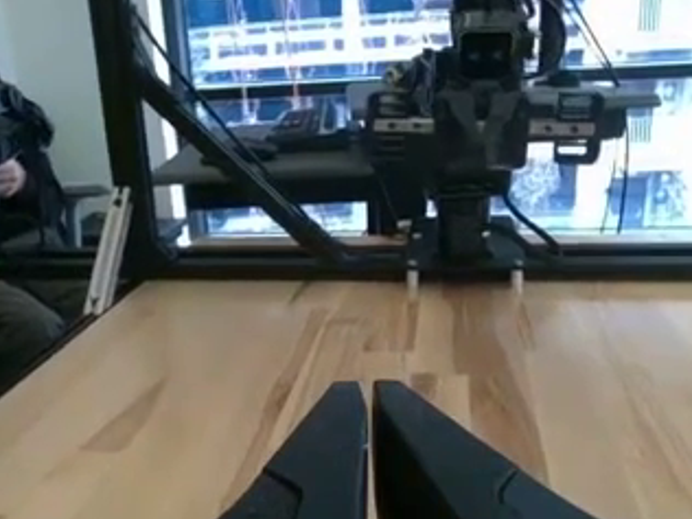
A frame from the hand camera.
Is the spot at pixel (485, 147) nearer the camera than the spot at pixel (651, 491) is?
no

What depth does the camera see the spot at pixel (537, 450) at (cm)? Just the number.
44.9

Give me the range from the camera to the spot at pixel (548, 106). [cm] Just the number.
57.1

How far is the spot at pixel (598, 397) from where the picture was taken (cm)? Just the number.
51.1

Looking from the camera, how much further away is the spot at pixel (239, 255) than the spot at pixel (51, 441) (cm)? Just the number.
36.0

